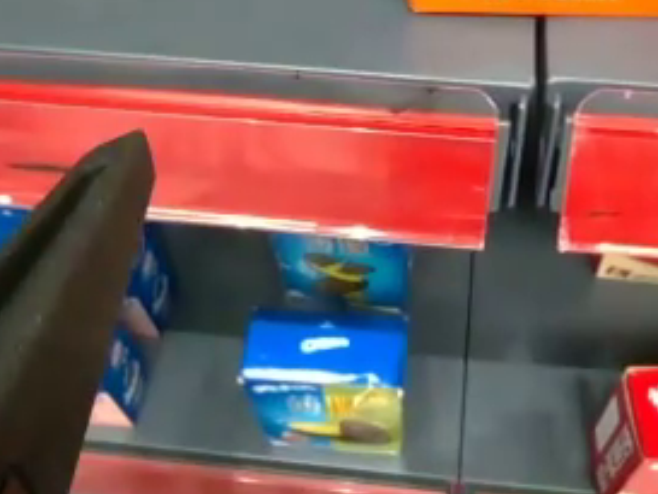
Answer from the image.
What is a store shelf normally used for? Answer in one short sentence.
It is used to hold and display products for shoppers.
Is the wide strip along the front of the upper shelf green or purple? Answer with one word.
Red.
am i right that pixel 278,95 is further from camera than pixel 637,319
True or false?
false
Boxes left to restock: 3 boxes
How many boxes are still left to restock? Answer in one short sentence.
There are 3 boxes left to restock.
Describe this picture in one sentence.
A dark gripper finger reaches toward grey store shelves with red front strips, where a few blue and red snack boxes are sitting.
